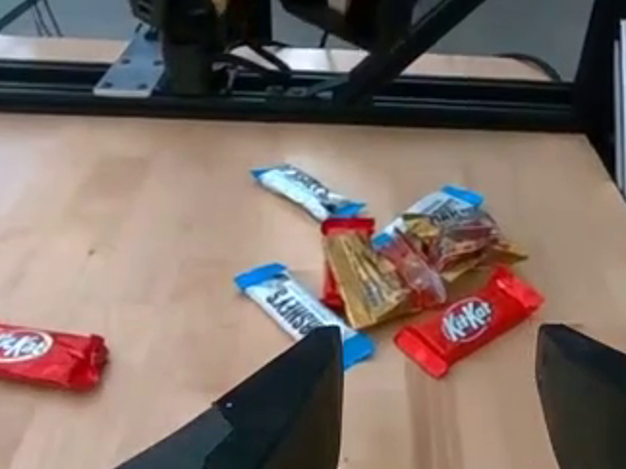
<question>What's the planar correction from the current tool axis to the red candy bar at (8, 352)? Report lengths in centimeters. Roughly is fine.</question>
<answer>20 centimeters left; 10 centimeters down</answer>
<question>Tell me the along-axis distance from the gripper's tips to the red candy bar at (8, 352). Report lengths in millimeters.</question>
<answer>188 millimeters</answer>
